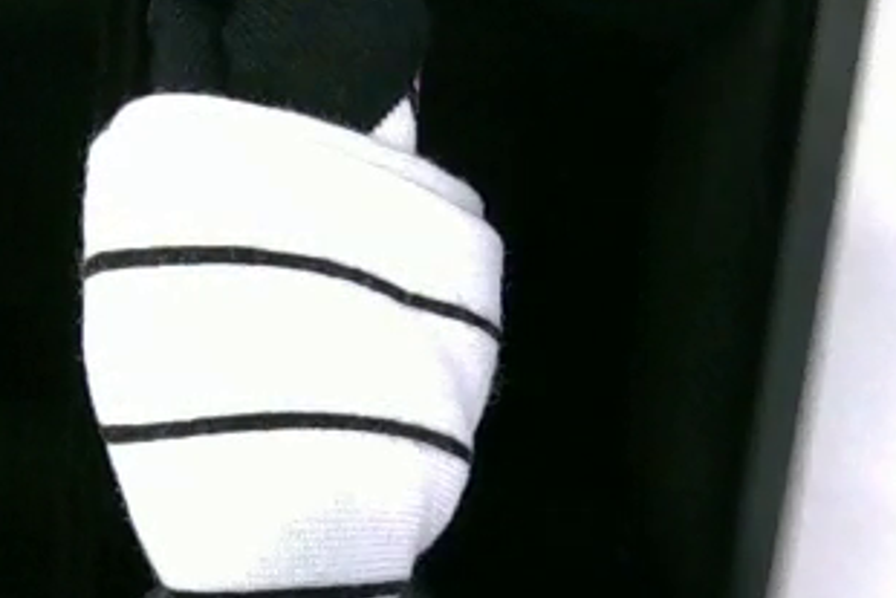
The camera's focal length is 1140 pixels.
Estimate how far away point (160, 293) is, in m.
0.11
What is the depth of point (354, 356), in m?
0.11
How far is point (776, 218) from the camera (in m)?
0.13
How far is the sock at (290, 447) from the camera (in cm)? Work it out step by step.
Physical span ≈ 3.6 cm
Endpoints: (111, 447), (469, 447)
Apparent span = 469 − 111 = 358 px
Distance = focal length × physical span / apparent span = 1140 × 3.6 / 358 = 11.5 cm
